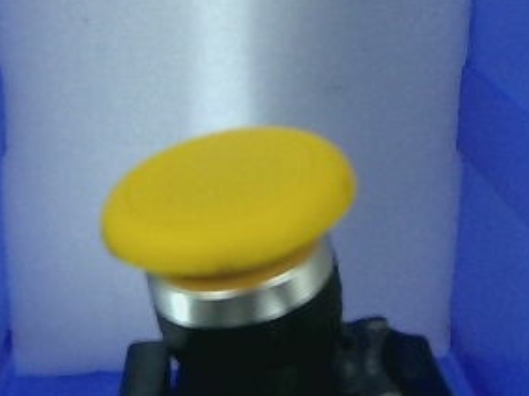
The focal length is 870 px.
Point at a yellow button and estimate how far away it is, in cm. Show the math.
Pixel: (230, 200)
Endpoints: (103, 224), (354, 182)
Size in the image = sqrt((354 - 103)^2 + (224 - 182)^2) = 254 px
Physical size ≈ 4.4 cm
Distance = focal length * physical size / size in the image = 870 * 4.4 / 254 = 15.1 cm
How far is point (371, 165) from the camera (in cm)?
33.0
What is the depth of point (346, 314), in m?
0.347
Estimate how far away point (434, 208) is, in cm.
33.4
